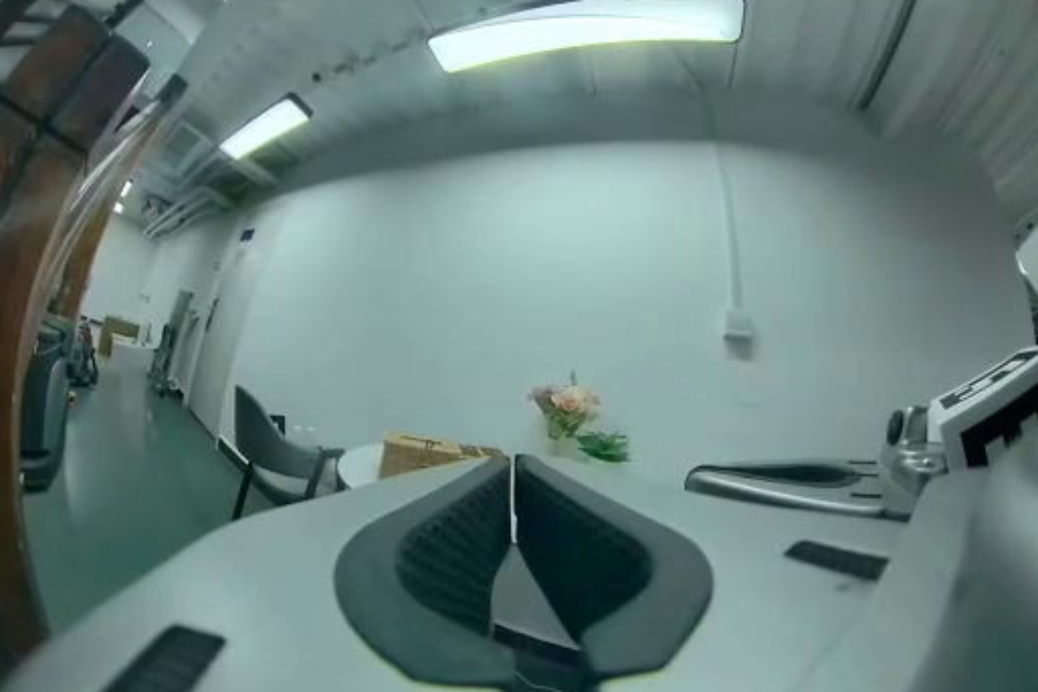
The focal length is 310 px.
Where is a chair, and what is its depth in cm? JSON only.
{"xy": [271, 452], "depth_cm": 90.0}
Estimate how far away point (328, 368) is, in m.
1.56
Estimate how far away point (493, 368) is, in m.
1.23
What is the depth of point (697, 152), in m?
1.19
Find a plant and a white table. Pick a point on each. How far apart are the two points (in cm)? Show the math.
Plant: at (604, 446), depth ~ 88.9 cm
White table: at (352, 467), depth ~ 66.1 cm
Offset across the image ~ 68.6 cm
Depth offset = 88.9 - 66.1 = 22.8 cm
Straight-line distance = sqrt(offset across the image**2 + depth offset**2) = sqrt(68.6**2 + 22.8**2) = 72.3 cm
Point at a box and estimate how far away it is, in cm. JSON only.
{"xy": [439, 452], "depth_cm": 65.6}
